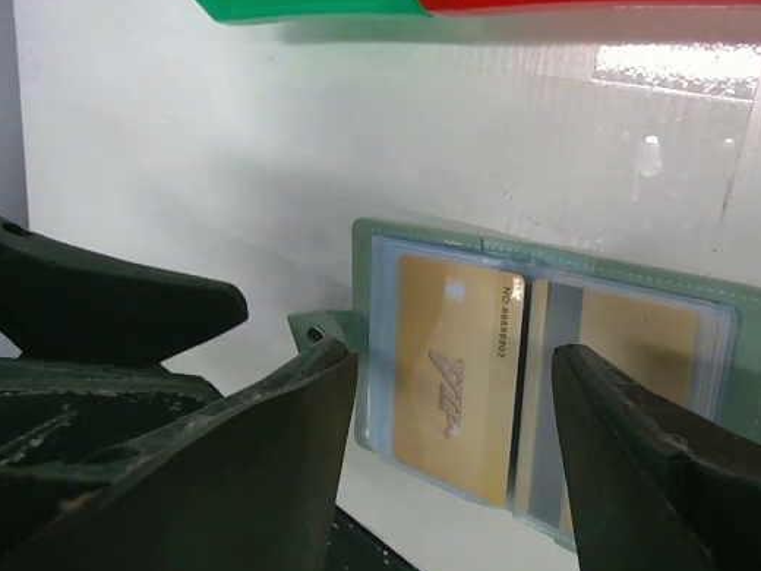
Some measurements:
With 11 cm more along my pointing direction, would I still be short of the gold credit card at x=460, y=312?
No.
